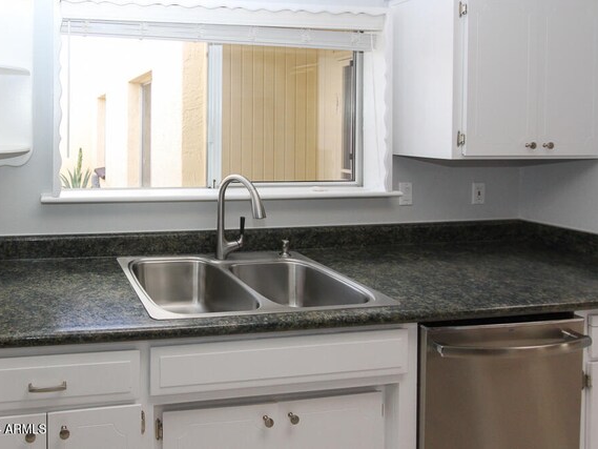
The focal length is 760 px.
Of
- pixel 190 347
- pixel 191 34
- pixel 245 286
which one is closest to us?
pixel 190 347

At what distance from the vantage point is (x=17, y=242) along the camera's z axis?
8.40 ft

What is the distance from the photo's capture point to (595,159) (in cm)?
272

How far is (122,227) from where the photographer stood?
2.68 metres

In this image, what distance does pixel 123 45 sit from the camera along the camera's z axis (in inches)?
108

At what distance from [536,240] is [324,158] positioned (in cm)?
92

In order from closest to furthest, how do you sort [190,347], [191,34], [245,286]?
[190,347] → [245,286] → [191,34]

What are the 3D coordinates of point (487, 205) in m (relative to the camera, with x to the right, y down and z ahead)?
(0.78, -0.08, 3.11)

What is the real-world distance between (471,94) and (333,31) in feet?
2.15

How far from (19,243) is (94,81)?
631mm

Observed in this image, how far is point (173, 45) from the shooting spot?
111 inches

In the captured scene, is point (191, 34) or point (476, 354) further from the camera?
point (191, 34)

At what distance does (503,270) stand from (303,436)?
943 millimetres

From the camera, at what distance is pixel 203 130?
112 inches

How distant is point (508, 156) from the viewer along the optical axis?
100 inches

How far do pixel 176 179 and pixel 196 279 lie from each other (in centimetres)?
44

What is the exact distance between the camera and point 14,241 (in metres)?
2.56

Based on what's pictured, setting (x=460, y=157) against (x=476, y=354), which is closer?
(x=476, y=354)

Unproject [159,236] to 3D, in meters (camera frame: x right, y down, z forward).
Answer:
(-0.49, 0.04, 2.68)

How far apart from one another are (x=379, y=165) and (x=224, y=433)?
1326 mm

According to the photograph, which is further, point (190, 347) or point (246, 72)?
point (246, 72)

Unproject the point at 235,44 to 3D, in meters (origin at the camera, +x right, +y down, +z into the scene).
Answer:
(-0.23, -0.65, 2.76)

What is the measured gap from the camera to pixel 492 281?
2.32m
